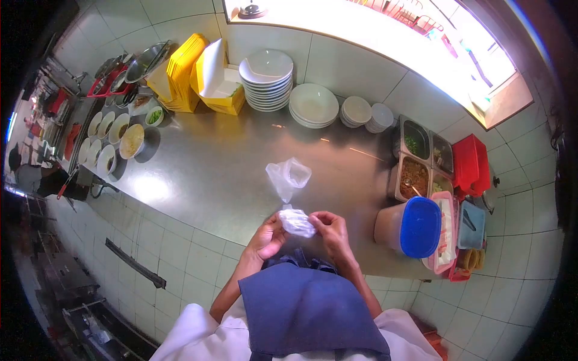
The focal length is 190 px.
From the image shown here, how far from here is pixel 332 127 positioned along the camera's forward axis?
69.7 cm

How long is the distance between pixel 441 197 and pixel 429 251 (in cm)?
19.9

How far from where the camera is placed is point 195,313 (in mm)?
269

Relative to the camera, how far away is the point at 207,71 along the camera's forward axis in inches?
17.85

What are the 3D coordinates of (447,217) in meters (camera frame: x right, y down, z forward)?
(0.567, 0.119, 0.470)

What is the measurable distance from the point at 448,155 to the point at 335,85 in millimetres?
591

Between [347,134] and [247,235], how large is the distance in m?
0.54

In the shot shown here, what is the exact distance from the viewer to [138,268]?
1215 millimetres

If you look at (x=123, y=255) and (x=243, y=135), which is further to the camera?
(x=123, y=255)

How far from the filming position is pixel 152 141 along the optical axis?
1.973 ft

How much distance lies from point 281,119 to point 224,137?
221mm

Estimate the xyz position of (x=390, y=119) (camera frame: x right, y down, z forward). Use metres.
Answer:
(0.368, -0.235, 0.566)

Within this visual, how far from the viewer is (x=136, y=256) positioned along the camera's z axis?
124.1cm

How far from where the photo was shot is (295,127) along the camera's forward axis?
26.10 inches

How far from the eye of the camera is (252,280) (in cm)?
30.2

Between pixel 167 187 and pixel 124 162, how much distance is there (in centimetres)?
31.6

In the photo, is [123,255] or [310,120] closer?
[310,120]

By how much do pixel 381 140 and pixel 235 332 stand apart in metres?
0.81

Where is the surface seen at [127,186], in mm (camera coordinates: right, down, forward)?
(-680, 10, 557)

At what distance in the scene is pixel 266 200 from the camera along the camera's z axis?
0.58 m
